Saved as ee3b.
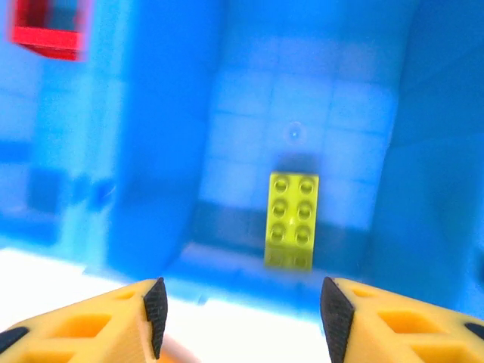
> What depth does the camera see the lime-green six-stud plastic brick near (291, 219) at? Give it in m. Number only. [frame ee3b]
0.197
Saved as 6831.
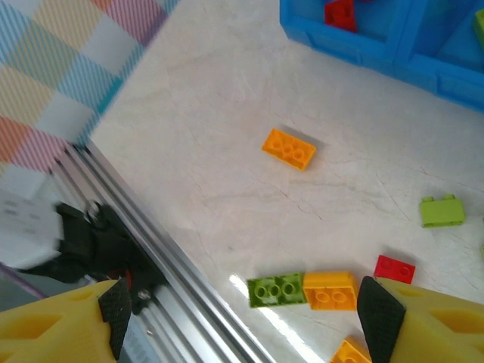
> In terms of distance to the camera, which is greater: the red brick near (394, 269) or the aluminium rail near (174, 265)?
aluminium rail
